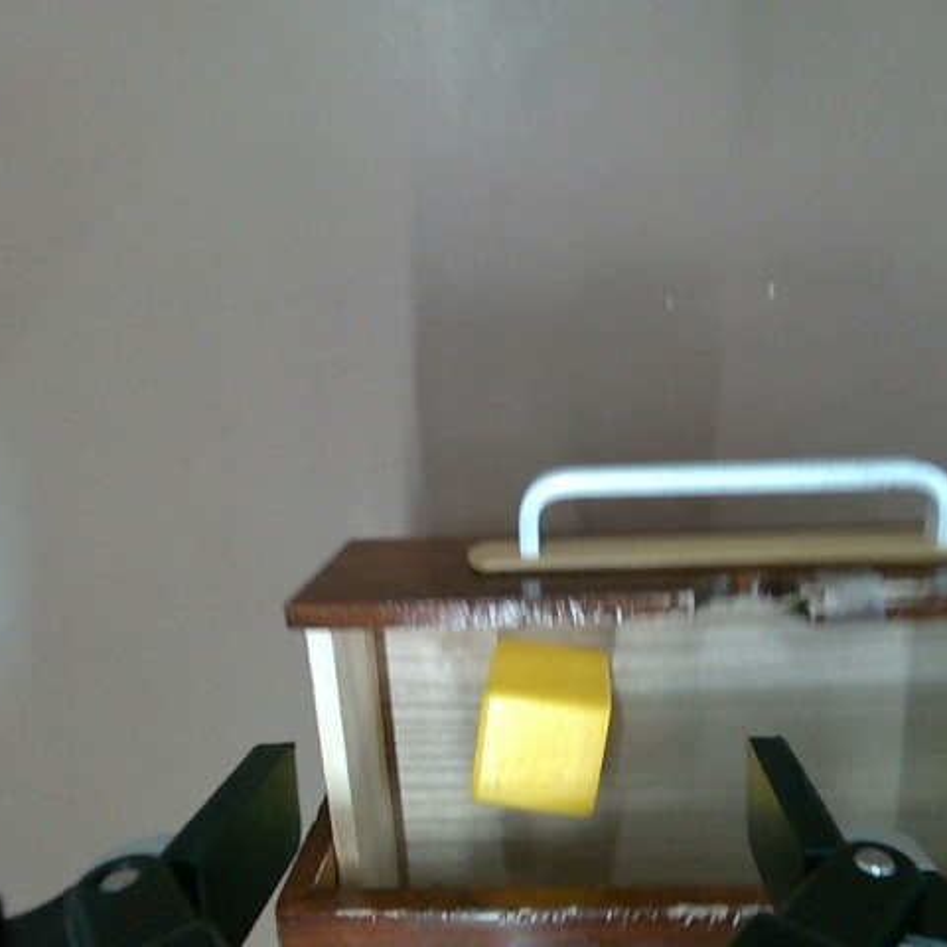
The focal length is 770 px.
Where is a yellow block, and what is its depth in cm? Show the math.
Position in the image: (549, 691)
Opposite edges: (531, 810), (556, 646)
Span in pixels = sqrt((556 - 531)^2 + (810 - 646)^2) = 166 px
True span: about 6.4 cm
Depth = focal length * true span / span in pixels = 770 * 6.4 / 166 = 29.7 cm
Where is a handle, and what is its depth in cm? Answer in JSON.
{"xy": [851, 474], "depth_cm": 28.1}
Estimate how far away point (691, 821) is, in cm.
35.3
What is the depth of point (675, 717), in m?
0.340
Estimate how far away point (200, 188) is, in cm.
39.2
